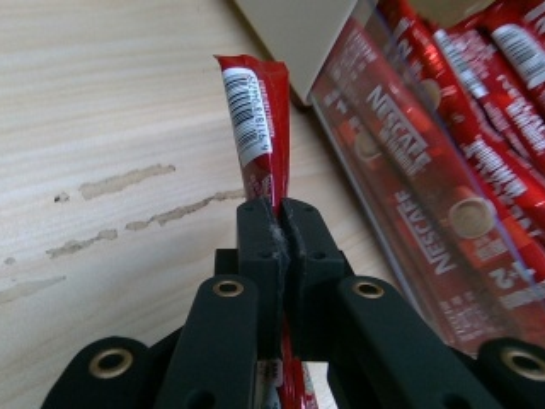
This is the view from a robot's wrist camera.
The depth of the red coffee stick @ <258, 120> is 11 cm.
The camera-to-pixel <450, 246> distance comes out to 15 cm.
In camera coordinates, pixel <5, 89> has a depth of 17 cm.
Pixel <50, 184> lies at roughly 16 cm from the camera.
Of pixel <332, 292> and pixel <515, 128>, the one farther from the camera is pixel <515, 128>.
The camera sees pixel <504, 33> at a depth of 19 cm.
